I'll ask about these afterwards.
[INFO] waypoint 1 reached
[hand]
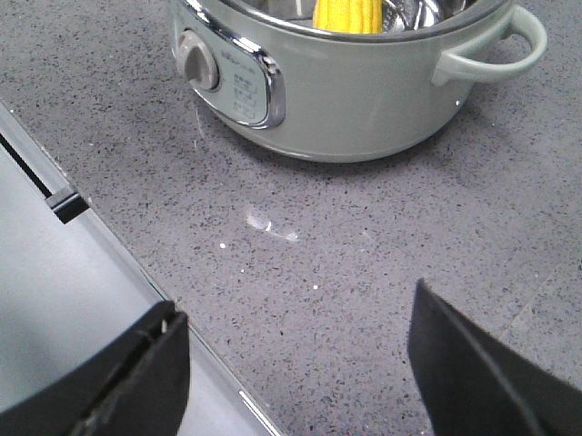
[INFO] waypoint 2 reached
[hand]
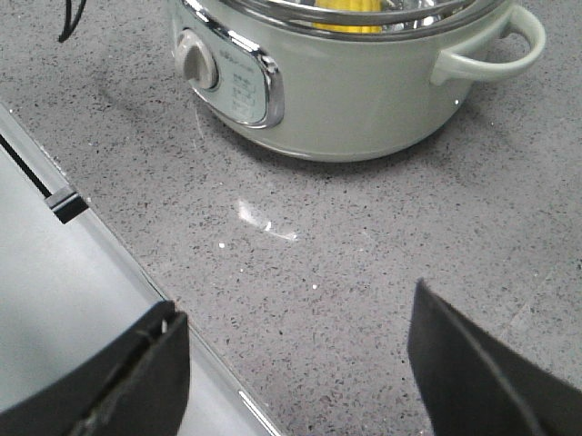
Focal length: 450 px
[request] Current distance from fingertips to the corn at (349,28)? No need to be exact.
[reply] 18 cm
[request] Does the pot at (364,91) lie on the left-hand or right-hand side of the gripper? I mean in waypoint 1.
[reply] right
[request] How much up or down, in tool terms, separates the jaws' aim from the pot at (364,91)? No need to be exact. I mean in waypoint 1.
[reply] up by 4 cm
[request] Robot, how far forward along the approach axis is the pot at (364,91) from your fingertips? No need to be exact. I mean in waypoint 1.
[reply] 18 cm
